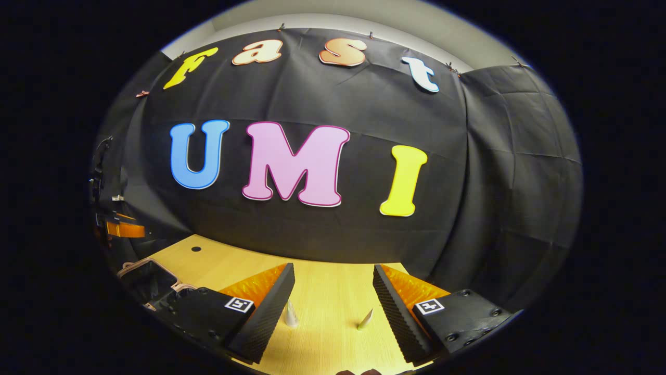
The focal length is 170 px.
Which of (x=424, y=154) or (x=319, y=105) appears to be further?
(x=424, y=154)

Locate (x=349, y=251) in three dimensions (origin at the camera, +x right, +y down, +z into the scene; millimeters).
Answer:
(67, 286, 657)

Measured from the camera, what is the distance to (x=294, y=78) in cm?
48.8

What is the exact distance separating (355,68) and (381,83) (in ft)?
0.44

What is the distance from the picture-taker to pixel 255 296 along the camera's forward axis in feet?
0.25

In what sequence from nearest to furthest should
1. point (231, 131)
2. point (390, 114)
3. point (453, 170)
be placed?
point (231, 131) < point (390, 114) < point (453, 170)

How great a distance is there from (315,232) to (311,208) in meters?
0.12

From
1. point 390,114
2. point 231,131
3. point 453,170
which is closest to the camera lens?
point 231,131

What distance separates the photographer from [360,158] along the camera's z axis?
0.57m

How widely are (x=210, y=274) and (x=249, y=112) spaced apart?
2.304 ft

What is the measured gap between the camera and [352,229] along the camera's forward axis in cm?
62.4

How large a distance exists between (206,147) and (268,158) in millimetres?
277

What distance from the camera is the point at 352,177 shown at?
57.8 cm

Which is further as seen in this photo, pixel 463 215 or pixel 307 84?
pixel 463 215

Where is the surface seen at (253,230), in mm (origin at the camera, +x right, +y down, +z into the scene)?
(-328, 179, 603)

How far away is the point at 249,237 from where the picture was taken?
620 millimetres

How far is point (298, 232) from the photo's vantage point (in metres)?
0.61

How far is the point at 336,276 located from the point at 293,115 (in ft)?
2.33

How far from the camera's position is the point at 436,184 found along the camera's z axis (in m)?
0.63

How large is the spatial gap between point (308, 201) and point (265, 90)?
51.5 centimetres

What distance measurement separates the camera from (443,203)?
658 millimetres

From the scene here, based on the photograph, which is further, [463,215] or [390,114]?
[463,215]

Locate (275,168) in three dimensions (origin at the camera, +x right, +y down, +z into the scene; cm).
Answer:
(-19.8, -9.1, 53.6)
